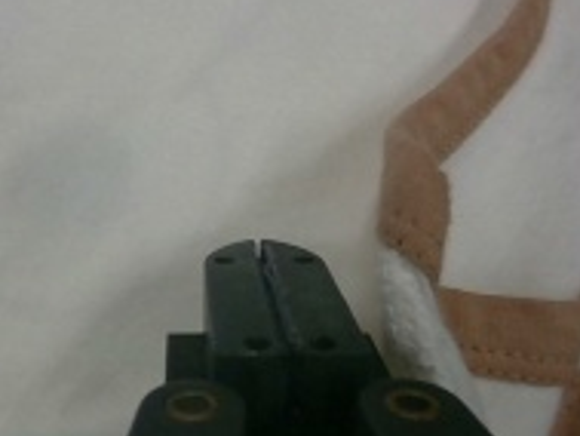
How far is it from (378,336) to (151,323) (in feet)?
0.13

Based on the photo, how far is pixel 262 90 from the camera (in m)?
0.14

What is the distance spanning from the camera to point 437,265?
98mm

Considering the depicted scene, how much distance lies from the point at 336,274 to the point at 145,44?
6.5 centimetres

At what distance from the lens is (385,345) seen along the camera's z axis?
94 millimetres

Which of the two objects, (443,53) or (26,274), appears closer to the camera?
(26,274)

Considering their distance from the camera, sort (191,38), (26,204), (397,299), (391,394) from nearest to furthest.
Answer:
(391,394)
(397,299)
(26,204)
(191,38)

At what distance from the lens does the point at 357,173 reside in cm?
13.2

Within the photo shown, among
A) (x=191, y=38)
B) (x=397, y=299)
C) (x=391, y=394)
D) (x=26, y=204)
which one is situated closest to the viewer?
(x=391, y=394)

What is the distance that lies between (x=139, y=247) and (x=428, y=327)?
52 millimetres

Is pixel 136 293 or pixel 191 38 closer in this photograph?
pixel 136 293

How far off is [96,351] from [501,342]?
0.204ft

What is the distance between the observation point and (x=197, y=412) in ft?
0.23

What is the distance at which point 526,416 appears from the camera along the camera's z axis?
91 millimetres

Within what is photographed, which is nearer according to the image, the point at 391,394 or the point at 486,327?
the point at 391,394

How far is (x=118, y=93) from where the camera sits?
0.13 meters

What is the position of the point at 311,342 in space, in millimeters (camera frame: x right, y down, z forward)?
(2, 15, 79)

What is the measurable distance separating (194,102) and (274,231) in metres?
0.03

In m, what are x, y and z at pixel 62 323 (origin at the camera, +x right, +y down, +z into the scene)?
(-0.038, 0.018, 0.107)

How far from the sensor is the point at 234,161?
0.13 m

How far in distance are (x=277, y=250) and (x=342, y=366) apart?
2.6 centimetres

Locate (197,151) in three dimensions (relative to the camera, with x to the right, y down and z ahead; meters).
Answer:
(-0.018, -0.012, 0.126)

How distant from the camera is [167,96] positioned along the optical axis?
0.13m
